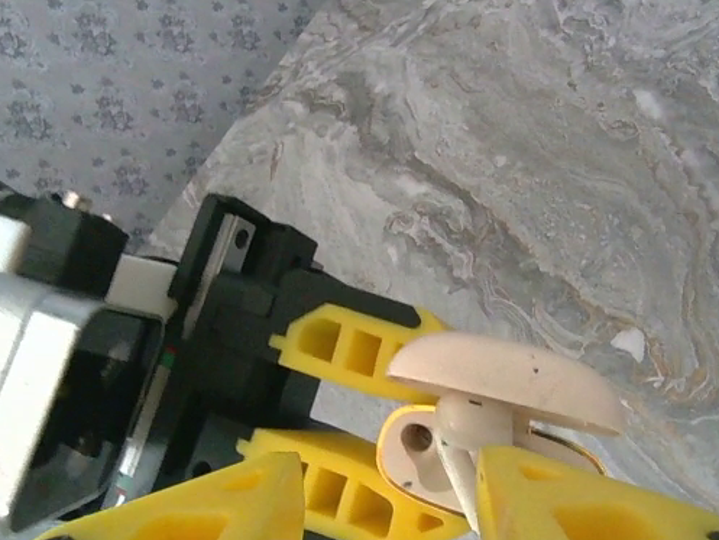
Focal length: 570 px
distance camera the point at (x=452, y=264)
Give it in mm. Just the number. 439
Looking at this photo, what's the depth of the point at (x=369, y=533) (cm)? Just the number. 13.8
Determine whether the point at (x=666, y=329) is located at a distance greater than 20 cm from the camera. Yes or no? Yes.
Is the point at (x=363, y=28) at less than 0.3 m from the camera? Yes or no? No.
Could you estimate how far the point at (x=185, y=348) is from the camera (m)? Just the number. 0.161
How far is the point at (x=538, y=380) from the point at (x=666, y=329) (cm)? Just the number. 26.7
